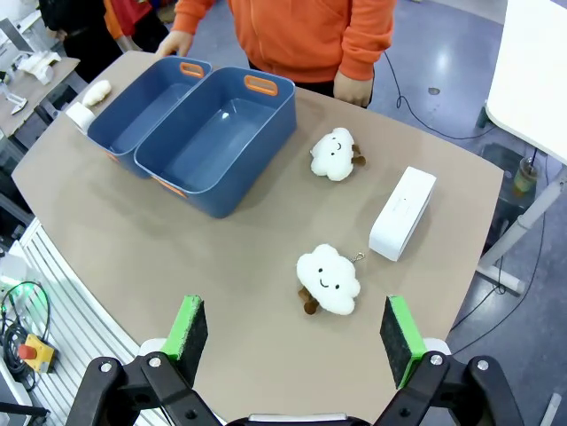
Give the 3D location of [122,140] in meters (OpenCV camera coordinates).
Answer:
(-0.388, -0.187, 0.685)

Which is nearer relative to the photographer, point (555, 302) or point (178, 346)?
point (178, 346)

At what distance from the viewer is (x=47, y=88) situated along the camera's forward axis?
4.235 feet

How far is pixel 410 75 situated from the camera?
1.939 m

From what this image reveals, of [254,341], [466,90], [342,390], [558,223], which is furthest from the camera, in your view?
[466,90]

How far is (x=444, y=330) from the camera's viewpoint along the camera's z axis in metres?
0.401

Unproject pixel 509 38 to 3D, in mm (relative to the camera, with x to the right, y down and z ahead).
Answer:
(712, -570, 715)

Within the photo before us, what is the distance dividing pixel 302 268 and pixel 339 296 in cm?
6.7

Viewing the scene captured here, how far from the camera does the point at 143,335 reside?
1.523 ft

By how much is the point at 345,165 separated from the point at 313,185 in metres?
0.067

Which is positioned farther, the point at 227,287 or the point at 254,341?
the point at 227,287

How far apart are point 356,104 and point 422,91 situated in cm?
144.8

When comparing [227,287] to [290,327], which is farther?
[227,287]

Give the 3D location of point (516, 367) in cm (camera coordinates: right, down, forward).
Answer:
(101.4, 65.1, 103.3)

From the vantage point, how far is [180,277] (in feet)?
1.658

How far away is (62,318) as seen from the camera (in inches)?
26.22

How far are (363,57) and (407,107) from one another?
4.538 feet

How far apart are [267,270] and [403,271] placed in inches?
8.14

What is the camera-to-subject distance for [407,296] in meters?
0.435

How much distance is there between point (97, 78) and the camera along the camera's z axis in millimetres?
901

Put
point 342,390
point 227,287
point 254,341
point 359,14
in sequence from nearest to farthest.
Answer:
point 342,390
point 254,341
point 227,287
point 359,14

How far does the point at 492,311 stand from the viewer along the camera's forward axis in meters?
1.184

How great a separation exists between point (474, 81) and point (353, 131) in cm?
191.9
